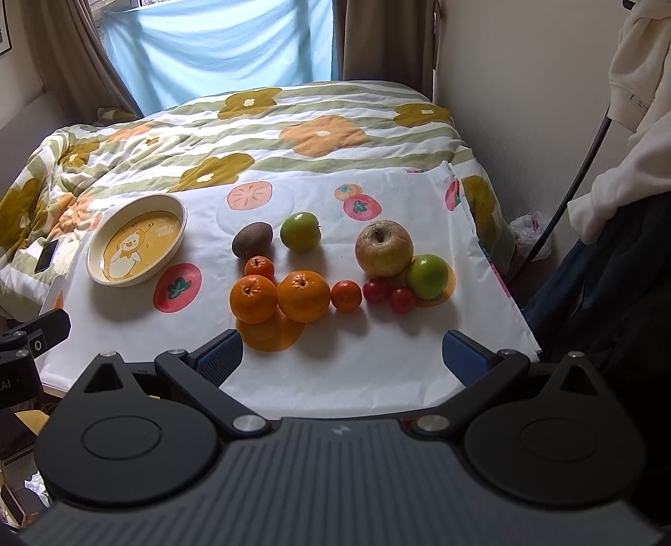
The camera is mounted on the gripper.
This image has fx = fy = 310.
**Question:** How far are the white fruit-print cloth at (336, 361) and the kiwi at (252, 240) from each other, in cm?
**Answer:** The distance is about 19.4 cm.

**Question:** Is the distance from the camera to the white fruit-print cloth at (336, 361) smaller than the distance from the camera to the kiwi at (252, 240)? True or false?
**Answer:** true

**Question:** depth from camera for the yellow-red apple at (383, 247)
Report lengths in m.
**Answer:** It's 0.362 m away.

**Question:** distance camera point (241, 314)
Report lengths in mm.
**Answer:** Somewhere near 343 mm.

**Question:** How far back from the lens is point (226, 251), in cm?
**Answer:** The camera is 44.0 cm from point (226, 251).

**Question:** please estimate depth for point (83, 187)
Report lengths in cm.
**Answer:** 91.4 cm or so.

